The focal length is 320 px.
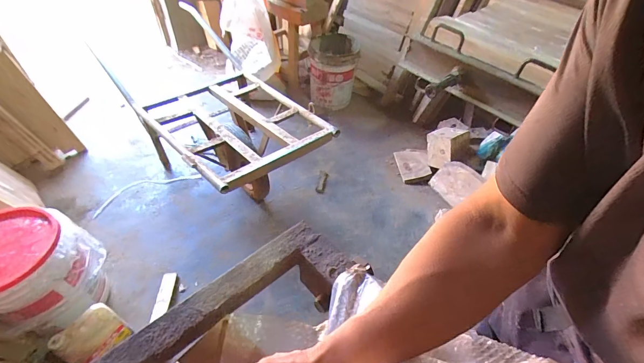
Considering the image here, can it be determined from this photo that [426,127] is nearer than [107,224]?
No

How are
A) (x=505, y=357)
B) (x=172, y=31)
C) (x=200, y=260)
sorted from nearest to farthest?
1. (x=505, y=357)
2. (x=200, y=260)
3. (x=172, y=31)

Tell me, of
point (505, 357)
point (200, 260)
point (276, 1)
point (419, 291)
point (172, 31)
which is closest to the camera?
point (419, 291)

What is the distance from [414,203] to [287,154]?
826 millimetres

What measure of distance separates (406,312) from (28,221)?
46.64 inches

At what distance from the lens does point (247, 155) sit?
1095 millimetres

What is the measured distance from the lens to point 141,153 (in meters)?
1.817

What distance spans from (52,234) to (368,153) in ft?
4.685

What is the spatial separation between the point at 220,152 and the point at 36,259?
660mm

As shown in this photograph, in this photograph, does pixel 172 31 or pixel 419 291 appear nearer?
pixel 419 291

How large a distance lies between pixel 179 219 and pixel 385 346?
1356 mm

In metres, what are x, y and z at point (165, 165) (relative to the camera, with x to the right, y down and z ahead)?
(-0.805, -0.085, 1.659)

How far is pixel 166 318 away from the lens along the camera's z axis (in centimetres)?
45.1

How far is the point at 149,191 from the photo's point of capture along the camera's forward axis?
156.0cm

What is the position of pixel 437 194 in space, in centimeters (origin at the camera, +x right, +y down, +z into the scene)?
(60.2, 6.9, 167.4)

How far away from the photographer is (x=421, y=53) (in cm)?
117.4

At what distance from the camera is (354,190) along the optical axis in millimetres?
1684

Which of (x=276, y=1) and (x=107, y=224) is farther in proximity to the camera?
(x=276, y=1)

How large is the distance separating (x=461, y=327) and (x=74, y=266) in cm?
116.3

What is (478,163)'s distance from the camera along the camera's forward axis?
1684 mm

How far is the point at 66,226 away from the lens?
1.045 m

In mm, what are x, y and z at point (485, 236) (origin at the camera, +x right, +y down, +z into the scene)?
(157, 53, 309)

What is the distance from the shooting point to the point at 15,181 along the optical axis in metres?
1.353
